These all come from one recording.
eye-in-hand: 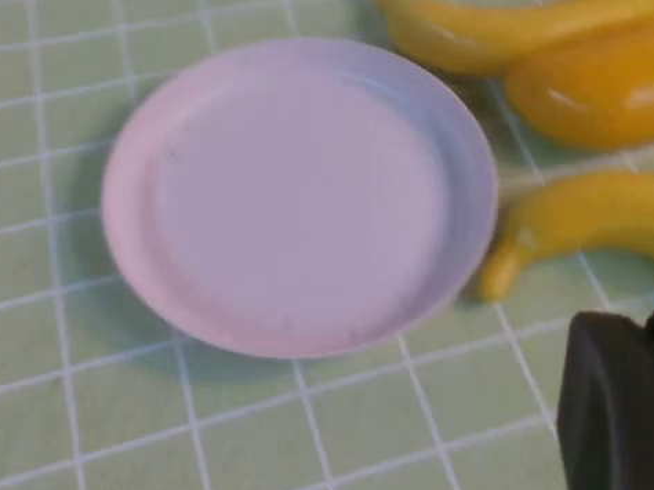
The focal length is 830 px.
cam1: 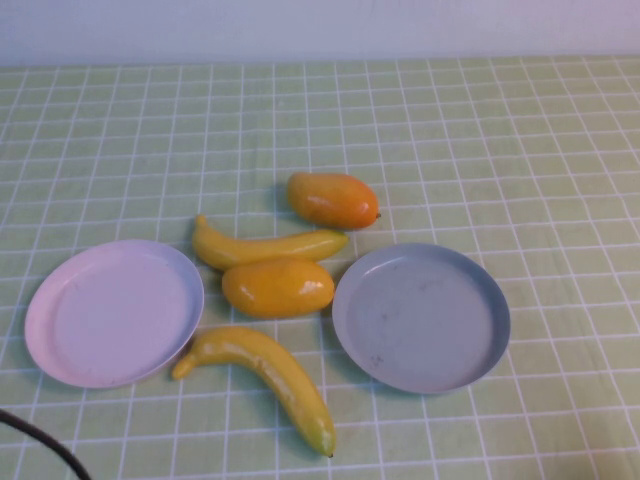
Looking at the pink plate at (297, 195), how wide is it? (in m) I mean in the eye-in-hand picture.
0.189 m
